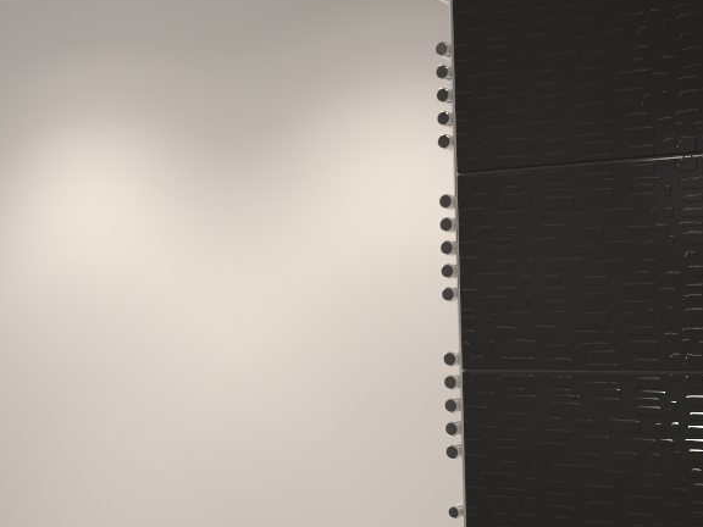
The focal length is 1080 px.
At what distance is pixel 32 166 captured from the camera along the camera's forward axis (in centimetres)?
356

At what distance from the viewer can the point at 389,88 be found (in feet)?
9.63

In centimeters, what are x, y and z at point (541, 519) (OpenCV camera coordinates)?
(26, 35, 147)

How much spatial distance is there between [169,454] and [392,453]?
0.76 metres

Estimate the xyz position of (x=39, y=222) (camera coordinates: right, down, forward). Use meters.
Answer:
(-1.02, -0.13, 3.54)

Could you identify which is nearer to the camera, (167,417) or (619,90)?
(619,90)

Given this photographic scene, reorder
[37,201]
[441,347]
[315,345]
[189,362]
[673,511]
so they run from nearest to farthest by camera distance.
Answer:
1. [673,511]
2. [441,347]
3. [315,345]
4. [189,362]
5. [37,201]

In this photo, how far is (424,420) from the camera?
113 inches

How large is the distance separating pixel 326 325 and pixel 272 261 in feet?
0.83

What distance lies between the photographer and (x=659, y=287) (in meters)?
1.40

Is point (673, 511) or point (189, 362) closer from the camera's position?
point (673, 511)

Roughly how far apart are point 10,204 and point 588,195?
2.60 m

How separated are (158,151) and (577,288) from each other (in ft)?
6.86

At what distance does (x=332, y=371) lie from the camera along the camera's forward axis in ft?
9.86

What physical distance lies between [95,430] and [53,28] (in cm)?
130

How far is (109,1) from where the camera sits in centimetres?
341

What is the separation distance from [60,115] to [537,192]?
2.37 meters

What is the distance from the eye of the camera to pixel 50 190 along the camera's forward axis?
3518 millimetres

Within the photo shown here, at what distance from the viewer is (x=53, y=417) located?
3.50 metres

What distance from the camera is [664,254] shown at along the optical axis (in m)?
1.40

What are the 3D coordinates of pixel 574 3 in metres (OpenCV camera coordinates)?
(0.30, -0.35, 1.47)

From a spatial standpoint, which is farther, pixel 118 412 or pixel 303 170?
pixel 118 412

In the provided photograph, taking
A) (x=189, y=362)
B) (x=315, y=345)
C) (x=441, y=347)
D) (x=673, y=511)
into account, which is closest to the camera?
(x=673, y=511)
